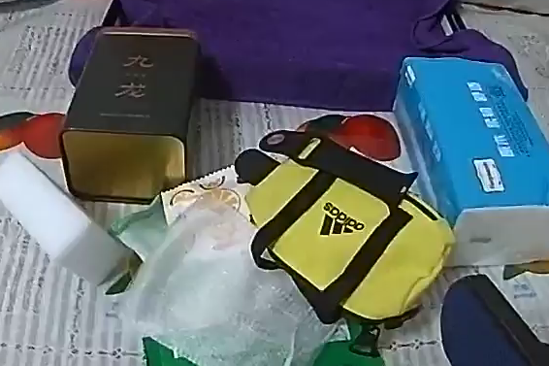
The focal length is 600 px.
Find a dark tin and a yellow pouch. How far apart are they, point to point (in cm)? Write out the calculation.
Dark tin: pixel (132, 119), depth ≈ 36.2 cm
Yellow pouch: pixel (350, 241), depth ≈ 28.8 cm
Difference across the image ≈ 13.1 cm
Depth difference = 36.2 - 28.8 = 7.4 cm
Straight-line distance = sqrt(difference across the image^2 + depth difference^2) = sqrt(13.1^2 + 7.4^2) = 15.0 cm
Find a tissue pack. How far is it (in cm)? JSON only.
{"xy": [486, 173], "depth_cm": 32.8}
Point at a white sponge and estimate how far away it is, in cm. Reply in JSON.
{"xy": [69, 221], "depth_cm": 30.8}
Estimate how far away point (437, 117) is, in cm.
37.4
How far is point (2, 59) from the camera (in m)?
0.53
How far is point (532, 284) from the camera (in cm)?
32.5
